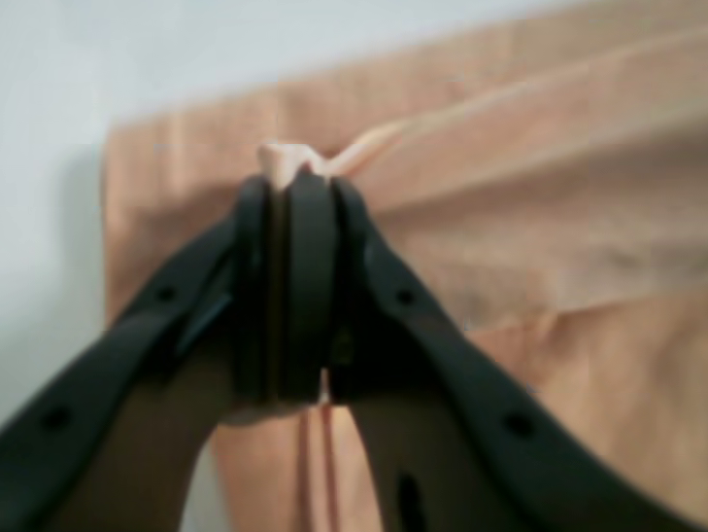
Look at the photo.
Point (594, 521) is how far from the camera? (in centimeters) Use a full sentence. Along the camera's viewing axis, point (594, 521) is 5.4 centimeters out.
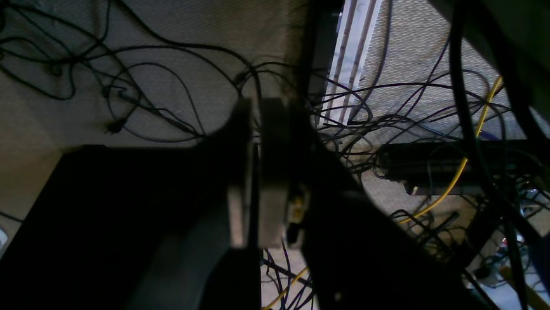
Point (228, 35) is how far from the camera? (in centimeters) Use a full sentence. Along the camera's viewing axis, point (228, 35) is 65.5 centimeters out.
